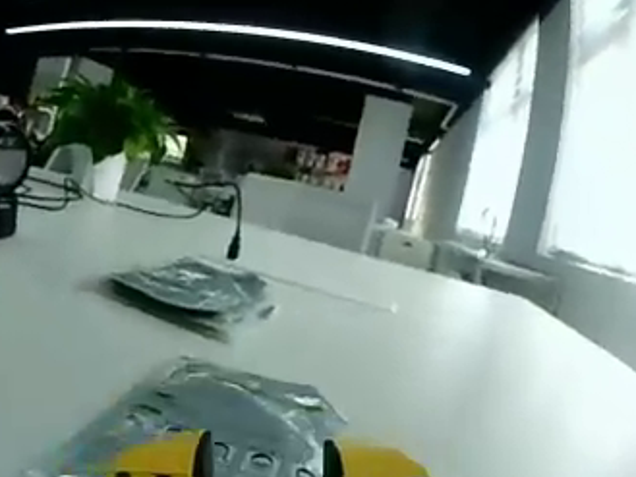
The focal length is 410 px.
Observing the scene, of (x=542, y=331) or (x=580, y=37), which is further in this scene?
(x=580, y=37)

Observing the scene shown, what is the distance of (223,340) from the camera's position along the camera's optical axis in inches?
12.21

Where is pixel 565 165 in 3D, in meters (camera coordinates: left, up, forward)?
(-1.317, 0.384, 1.861)

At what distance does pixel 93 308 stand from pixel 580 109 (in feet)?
7.42

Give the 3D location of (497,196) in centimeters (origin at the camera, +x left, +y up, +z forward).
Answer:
(-140.8, 32.9, 297.4)

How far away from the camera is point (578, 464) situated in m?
0.21

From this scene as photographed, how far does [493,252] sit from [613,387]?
2454 mm

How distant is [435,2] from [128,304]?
343.6 centimetres

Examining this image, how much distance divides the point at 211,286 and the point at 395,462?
13.19 inches

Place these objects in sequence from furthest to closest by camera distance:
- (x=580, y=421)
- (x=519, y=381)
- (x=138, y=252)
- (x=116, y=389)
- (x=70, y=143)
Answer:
(x=70, y=143) > (x=138, y=252) > (x=519, y=381) > (x=580, y=421) > (x=116, y=389)

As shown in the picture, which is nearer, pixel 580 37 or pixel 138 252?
pixel 138 252

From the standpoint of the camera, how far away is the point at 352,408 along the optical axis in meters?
0.26

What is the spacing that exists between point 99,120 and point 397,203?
4.80 meters

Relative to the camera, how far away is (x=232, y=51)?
4.30 meters

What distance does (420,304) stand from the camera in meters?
0.64

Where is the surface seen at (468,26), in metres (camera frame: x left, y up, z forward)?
(-1.351, 1.845, 3.067)

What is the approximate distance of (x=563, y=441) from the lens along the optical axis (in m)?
0.24

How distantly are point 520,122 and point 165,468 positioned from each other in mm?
3185

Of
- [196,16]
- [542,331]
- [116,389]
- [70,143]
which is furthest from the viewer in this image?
[196,16]

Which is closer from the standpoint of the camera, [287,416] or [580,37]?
[287,416]

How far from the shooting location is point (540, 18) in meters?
2.36

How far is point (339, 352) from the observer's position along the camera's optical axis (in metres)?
0.35

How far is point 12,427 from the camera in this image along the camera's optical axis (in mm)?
130
